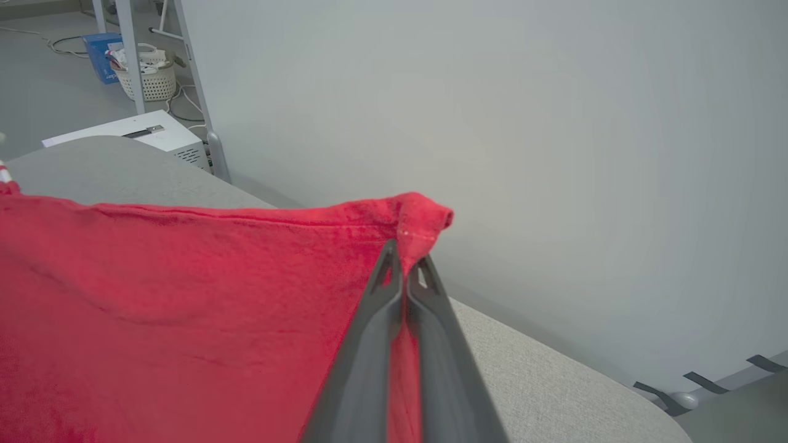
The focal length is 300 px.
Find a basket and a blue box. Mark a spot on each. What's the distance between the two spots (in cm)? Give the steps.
Basket: at (160, 80), depth ≈ 132.0 cm
Blue box: at (96, 40), depth ≈ 134.5 cm
Difference across the image ≈ 41.6 cm
Depth difference = 134.5 - 132.0 = 2.5 cm
Total distance = √(difference across the image² + depth difference²) = √(41.6² + 2.5²) = 41.7 cm
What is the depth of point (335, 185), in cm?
66.7
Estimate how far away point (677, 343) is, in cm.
45.5
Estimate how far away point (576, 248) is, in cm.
45.7
